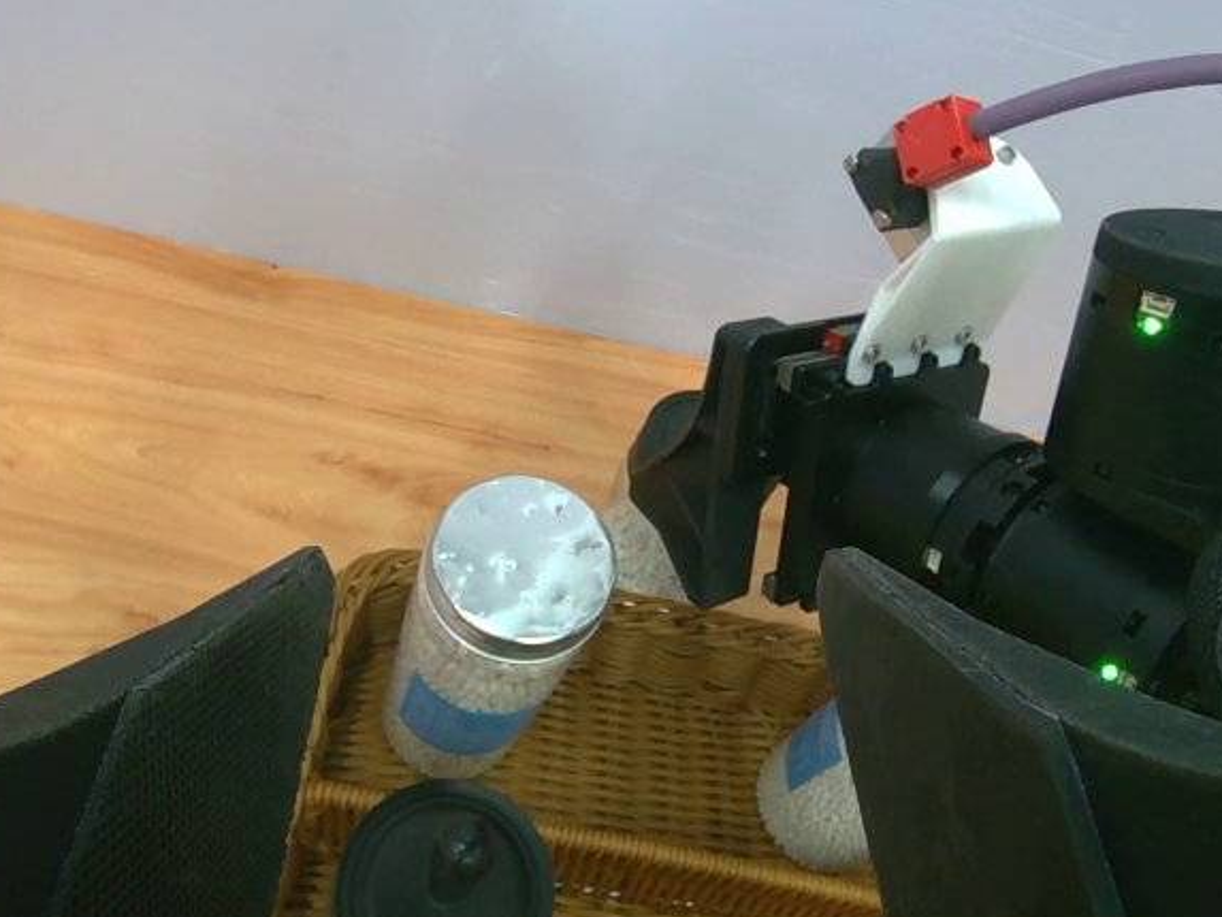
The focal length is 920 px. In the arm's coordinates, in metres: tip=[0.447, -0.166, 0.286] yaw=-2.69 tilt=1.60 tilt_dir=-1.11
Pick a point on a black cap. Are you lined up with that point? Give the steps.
Black cap: pixel (446, 883)
Where the gripper would land if lowered vertically: (476, 820)
Error right in the picture ~ -0.004 m
Error up in the picture ~ -0.011 m
Picture right, in the arm's axes = (cos(yaw), sin(yaw)) = (cos(-2.69), sin(-2.69)) = (-0.900, -0.436)
Picture up, in the arm's axes = (-sin(yaw), cos(yaw)) = (0.436, -0.900)
Move = error right * picture right + error up * picture up = -0.004 * (-0.900, -0.436) + (-0.011) * (0.436, -0.900) = (-0.001, 0.012) m
New position = tip + move = (0.447, -0.166) + (-0.001, 0.012) = (0.446, -0.154) m
Length of the move = sqrt((-0.001)**2 + 0.012**2) = 0.012 m
Lined up (within 0.02 m)? 0.012 < 0.02, so yes
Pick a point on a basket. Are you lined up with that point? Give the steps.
Basket: pixel (692, 687)
Where the gripper would land if lowered vertically: (476, 820)
Error right in the picture ~ 0.106 m
Error up in the picture ~ 0.114 m
Picture right, in the arm's axes = (cos(yaw), sin(yaw)) = (cos(-2.69), sin(-2.69)) = (-0.900, -0.436)
Picture up, in the arm's axes = (-sin(yaw), cos(yaw)) = (0.436, -0.900)
Move = error right * picture right + error up * picture up = 0.106 * (-0.900, -0.436) + 0.114 * (0.436, -0.900) = (-0.046, -0.149) m
New position = tip + move = (0.447, -0.166) + (-0.046, -0.149) = (0.401, -0.315) m
Length of the move = sqrt((-0.046)**2 + (-0.149)**2) = 0.156 m
Lined up (within 0.02 m)? 0.156 >= 0.02, so no
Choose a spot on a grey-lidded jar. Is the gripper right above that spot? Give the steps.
Grey-lidded jar: pixel (515, 564)
Where the gripper would land if lowered vertically: (476, 820)
Error right in the picture ~ 0.003 m
Error up in the picture ~ 0.070 m
Picture right, in the arm's axes = (cos(yaw), sin(yaw)) = (cos(-2.69), sin(-2.69)) = (-0.900, -0.436)
Picture up, in the arm's axes = (-sin(yaw), cos(yaw)) = (0.436, -0.900)
Move = error right * picture right + error up * picture up = 0.003 * (-0.900, -0.436) + 0.070 * (0.436, -0.900) = (0.028, -0.064) m
New position = tip + move = (0.447, -0.166) + (0.028, -0.064) = (0.475, -0.230) m
Length of the move = sqrt(0.028**2 + (-0.064)**2) = 0.070 m
Lined up (within 0.02 m)? 0.070 >= 0.02, so no
